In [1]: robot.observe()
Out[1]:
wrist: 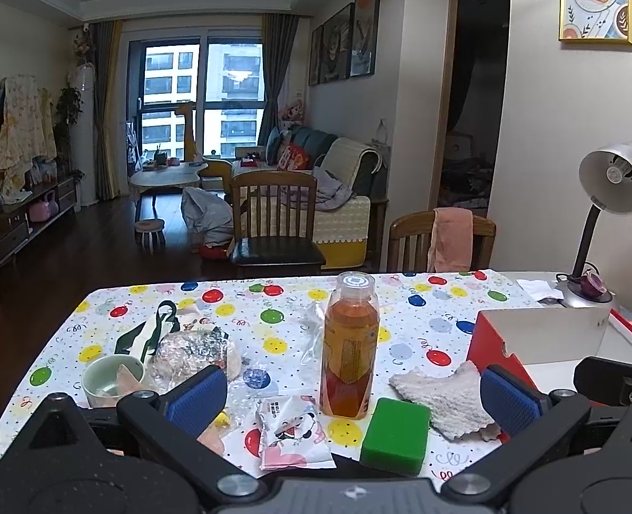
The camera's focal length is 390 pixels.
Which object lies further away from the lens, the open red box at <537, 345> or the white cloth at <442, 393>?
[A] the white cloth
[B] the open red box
[B] the open red box
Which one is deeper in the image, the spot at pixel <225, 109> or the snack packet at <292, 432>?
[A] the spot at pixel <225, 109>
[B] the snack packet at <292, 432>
[A] the spot at pixel <225, 109>
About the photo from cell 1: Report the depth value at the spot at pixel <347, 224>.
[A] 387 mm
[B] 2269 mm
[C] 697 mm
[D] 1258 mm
[B] 2269 mm
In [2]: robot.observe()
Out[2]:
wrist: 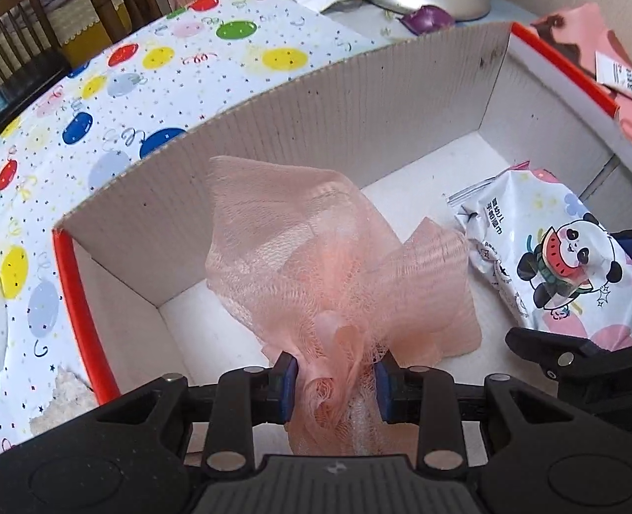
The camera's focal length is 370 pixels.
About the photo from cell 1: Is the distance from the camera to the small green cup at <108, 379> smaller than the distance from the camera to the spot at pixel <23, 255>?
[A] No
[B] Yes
[B] Yes
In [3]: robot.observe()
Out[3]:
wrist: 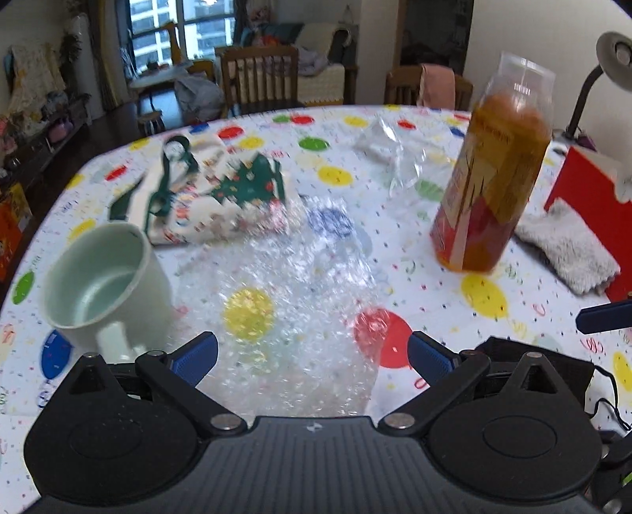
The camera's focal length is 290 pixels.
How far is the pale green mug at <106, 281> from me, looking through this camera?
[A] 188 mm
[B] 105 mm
[A] 188 mm
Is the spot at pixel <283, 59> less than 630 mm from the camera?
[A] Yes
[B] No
[B] No
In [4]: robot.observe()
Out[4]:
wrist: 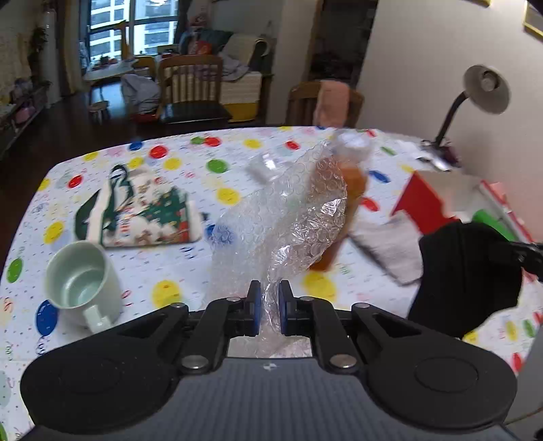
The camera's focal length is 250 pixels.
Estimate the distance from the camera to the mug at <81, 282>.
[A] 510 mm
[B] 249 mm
[B] 249 mm
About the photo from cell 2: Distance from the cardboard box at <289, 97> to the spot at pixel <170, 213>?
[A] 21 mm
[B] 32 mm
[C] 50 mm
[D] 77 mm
[D] 77 mm
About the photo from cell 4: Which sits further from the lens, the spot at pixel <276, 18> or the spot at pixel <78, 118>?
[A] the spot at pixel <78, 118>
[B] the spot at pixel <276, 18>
[A] the spot at pixel <78, 118>
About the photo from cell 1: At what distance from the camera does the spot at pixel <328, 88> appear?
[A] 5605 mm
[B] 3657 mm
[B] 3657 mm
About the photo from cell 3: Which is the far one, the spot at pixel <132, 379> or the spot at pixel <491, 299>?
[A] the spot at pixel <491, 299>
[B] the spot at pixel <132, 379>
[A] the spot at pixel <491, 299>
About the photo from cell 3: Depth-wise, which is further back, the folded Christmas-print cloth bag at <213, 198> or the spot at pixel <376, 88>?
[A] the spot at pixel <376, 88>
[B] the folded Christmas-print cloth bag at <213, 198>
[A] the spot at pixel <376, 88>
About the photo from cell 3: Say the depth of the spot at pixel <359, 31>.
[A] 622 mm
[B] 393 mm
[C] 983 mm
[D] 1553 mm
[D] 1553 mm
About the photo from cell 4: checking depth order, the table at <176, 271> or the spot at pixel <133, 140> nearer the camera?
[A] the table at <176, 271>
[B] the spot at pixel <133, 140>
[A] the table at <176, 271>
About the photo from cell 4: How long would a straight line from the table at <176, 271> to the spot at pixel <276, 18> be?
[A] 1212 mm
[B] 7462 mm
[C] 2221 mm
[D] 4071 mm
[C] 2221 mm
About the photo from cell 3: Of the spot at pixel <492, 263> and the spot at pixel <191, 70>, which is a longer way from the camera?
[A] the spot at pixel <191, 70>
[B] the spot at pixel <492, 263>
[A] the spot at pixel <191, 70>
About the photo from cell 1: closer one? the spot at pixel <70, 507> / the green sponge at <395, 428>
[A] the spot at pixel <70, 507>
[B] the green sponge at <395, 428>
[A] the spot at pixel <70, 507>
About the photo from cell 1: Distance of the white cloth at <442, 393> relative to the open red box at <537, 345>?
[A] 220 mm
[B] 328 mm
[A] 220 mm
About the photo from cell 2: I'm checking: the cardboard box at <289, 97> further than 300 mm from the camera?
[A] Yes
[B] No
[B] No
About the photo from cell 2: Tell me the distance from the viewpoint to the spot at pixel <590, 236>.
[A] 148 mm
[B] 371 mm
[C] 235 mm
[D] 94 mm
[A] 148 mm
